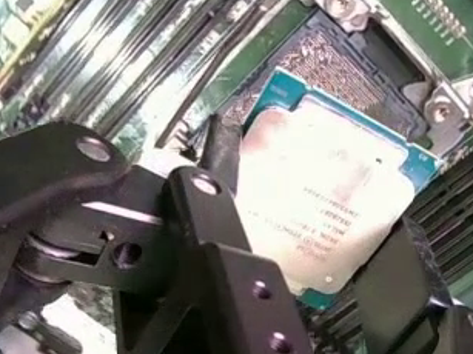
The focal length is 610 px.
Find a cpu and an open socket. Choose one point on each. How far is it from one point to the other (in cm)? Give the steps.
Cpu: at (327, 194), depth ~ 15.0 cm
Open socket: at (372, 51), depth ~ 18.4 cm
Offset in the image plane ~ 4.9 cm
Depth offset = 18.4 - 15.0 = 3.4 cm
Straight-line distance = sqrt(offset in the image plane**2 + depth offset**2) = sqrt(4.9**2 + 3.4**2) = 6.0 cm
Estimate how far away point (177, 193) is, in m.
0.11
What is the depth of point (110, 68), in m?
0.19
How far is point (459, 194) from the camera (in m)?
0.21
